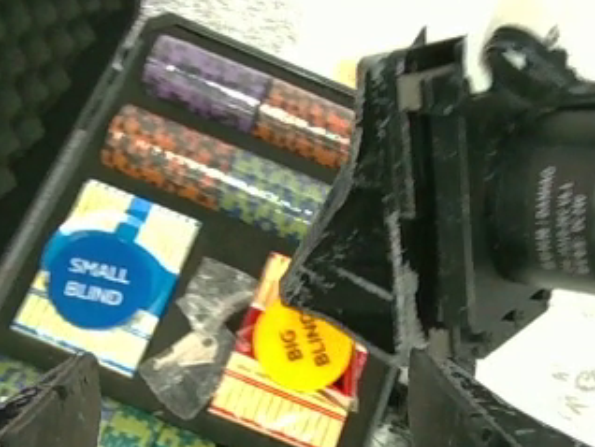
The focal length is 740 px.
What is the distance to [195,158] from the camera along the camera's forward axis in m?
0.397

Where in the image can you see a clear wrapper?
(199, 318)

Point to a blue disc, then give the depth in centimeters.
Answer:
(103,270), 35.9 centimeters

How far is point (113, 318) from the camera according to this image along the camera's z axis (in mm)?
351

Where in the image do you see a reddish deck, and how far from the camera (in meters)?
(277, 404), 0.362 meters

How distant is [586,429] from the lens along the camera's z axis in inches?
17.74

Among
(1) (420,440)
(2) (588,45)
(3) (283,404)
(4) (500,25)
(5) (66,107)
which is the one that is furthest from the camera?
(2) (588,45)

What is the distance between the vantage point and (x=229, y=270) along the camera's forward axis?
0.386 metres

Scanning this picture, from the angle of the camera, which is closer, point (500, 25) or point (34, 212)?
point (500, 25)

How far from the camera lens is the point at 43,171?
0.389 metres

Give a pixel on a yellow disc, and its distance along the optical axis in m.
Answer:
(298, 346), 0.360 m

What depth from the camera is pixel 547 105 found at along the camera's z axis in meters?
0.220

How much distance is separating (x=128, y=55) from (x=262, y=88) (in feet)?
0.268

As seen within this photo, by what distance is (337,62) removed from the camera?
51.9 cm

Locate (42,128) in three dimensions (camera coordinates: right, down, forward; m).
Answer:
(-0.138, -0.051, 0.393)

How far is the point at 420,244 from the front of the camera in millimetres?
234

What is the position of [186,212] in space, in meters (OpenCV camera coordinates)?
(-0.061, -0.006, 0.400)

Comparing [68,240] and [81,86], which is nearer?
[68,240]

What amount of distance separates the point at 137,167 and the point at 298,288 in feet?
0.493

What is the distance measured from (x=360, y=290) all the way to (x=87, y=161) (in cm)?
20.0
